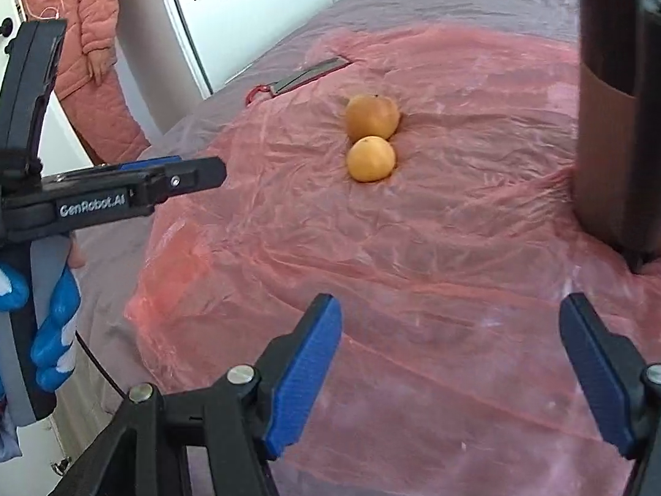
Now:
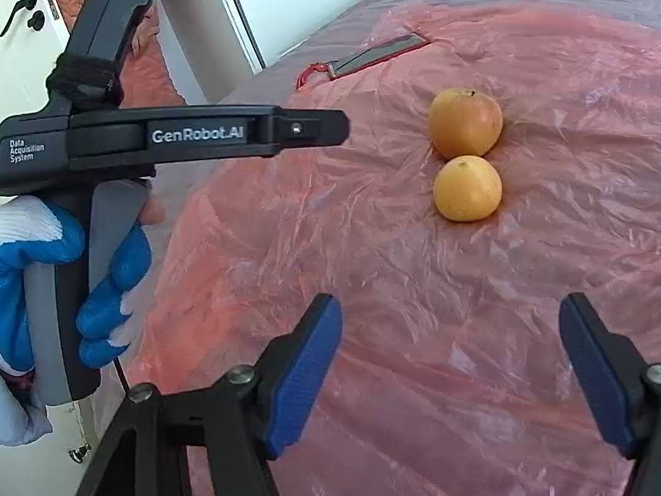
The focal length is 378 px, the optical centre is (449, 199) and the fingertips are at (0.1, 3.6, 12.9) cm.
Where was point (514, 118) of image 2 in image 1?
[408, 112]
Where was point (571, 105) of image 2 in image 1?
[451, 98]
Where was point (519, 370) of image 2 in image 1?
[401, 260]
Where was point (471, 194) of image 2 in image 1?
[372, 160]
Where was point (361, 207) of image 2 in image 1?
[298, 179]
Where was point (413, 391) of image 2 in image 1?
[332, 278]
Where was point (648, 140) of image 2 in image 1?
[503, 115]
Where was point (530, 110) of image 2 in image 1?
[419, 104]
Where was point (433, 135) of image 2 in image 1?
[348, 128]
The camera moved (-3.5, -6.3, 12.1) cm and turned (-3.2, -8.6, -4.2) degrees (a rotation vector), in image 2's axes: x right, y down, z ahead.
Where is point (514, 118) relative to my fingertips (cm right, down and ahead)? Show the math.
Same point in image 1: (408, 112)
Lens distortion: too large to triangulate
Estimated depth ≈ 34.6 cm
Right of the camera ≈ 6.1 cm
Down from the camera ≈ -7.6 cm
From the fingertips = (right, down, depth) - fingertips = (6.1, -7.6, 34.6) - (0.1, 3.6, 12.9) = (6.0, -11.2, 21.7) cm
Would closing now pinch that exact spot? no
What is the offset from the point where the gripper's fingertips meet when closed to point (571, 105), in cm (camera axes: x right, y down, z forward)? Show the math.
Same point in image 1: (451, 98)
Lens distortion: too large to triangulate
Estimated depth ≈ 33.7 cm
Right of the camera ≈ 11.6 cm
Down from the camera ≈ -8.9 cm
From the fingertips = (right, down, depth) - fingertips = (11.6, -8.9, 33.7) - (0.1, 3.6, 12.9) = (11.5, -12.5, 20.8) cm
Would closing now pinch that exact spot? no
